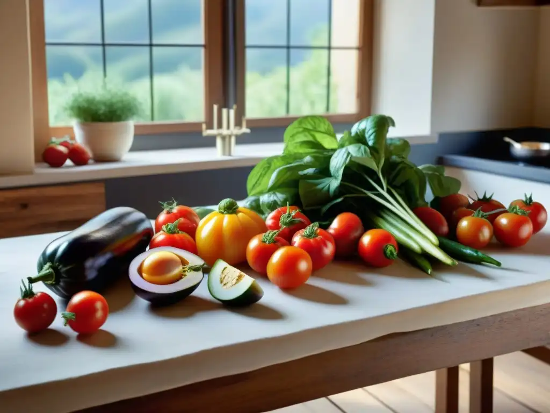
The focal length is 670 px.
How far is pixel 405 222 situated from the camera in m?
1.38

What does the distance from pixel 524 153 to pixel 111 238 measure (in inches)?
88.8

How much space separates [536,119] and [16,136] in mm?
2596

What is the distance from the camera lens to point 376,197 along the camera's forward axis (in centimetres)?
141

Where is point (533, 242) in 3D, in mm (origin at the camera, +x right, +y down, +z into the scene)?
(575, 81, 1480)

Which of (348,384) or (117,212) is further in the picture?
(117,212)

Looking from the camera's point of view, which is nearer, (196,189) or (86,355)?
(86,355)

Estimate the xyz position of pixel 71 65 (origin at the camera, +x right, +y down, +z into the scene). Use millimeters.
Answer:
(-854, -592, 2795)

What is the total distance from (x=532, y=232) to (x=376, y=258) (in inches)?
15.3

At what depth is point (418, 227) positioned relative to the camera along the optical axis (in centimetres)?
134

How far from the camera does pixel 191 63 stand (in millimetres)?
3041

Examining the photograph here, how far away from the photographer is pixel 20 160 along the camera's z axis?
2367mm

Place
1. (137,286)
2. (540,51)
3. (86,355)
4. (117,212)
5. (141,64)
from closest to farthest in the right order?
(86,355), (137,286), (117,212), (141,64), (540,51)

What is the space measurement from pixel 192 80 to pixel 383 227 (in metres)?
1.88

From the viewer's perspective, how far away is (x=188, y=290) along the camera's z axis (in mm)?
1091

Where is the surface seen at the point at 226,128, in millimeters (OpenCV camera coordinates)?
(-208, -334, 2846)

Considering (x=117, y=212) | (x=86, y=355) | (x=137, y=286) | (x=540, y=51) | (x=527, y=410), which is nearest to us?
(x=86, y=355)

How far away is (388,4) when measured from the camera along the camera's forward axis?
3389mm

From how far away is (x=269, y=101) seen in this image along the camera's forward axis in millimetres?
3270

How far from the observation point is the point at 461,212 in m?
1.47

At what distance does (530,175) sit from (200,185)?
1.38 m

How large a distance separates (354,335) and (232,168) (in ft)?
5.70

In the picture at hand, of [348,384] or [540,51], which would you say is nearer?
[348,384]
